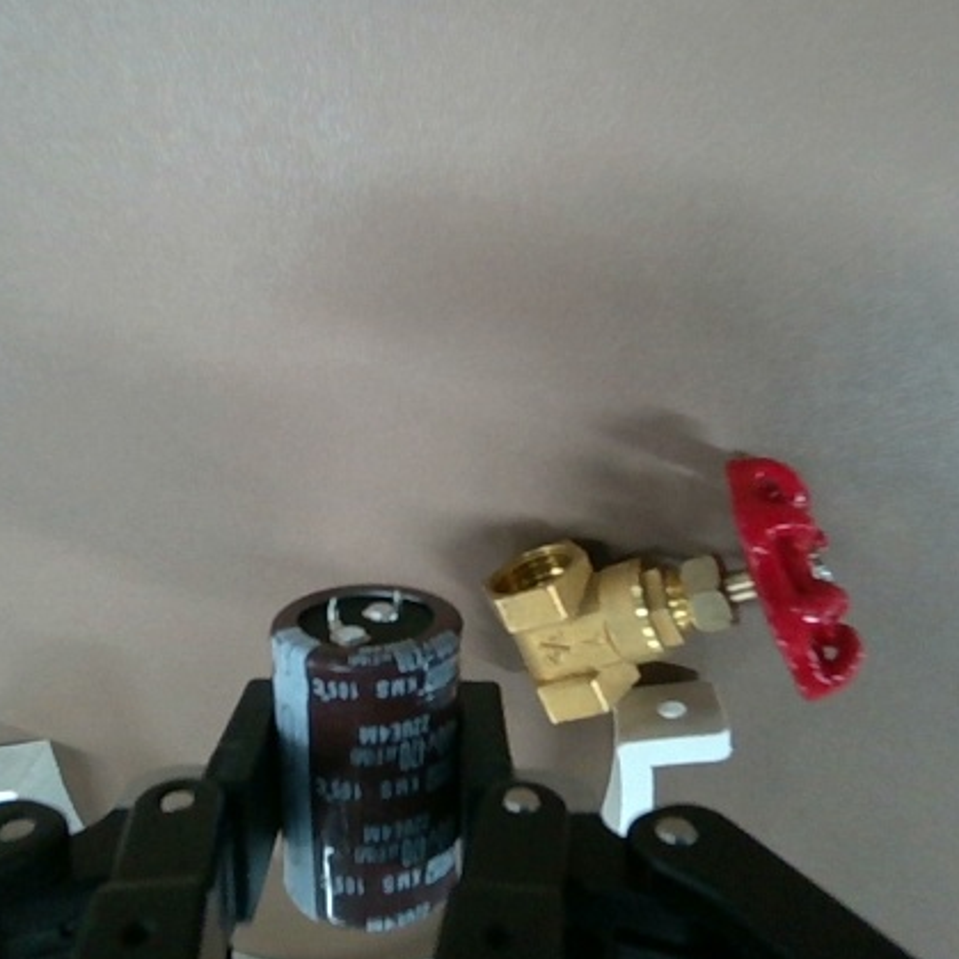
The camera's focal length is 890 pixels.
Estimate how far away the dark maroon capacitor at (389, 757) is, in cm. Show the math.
True span ≈ 2.7 cm
Edge pixels: (282, 757), (456, 757)
Apparent span = 456 - 282 = 174 px
Distance from the camera = focal length × true span / apparent span = 890 × 2.7 / 174 = 13.8 cm
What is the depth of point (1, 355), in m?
0.22
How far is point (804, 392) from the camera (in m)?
0.20
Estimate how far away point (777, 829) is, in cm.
23.0
